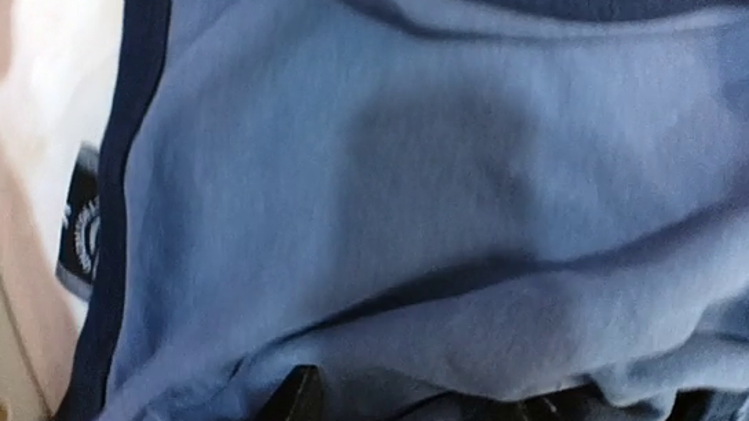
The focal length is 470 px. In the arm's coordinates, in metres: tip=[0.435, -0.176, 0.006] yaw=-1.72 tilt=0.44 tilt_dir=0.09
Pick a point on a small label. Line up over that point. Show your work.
Small label: pixel (79, 245)
Going straight down, the gripper lands at: (405, 390)
Error right in the image ≈ -0.093 m
Error up in the image ≈ 0.024 m
Image right, in the arm's axes = (cos(yaw), sin(yaw)) = (cos(-1.72), sin(-1.72)) = (-0.149, -0.989)
Image up, in the arm's axes = (-sin(yaw), cos(yaw)) = (0.989, -0.149)
Move = error right · image right + error up · image up = -0.093 · (-0.149, -0.989) + 0.024 · (0.989, -0.149) = (0.038, 0.088) m
Goal = tip + move = (0.435, -0.176) + (0.038, 0.088) = (0.473, -0.088) m
Distance to move = √(0.038² + 0.088²) = 0.096 m
Lined up before the move (within 0.02 m)? 0.096 ≥ 0.02, so no
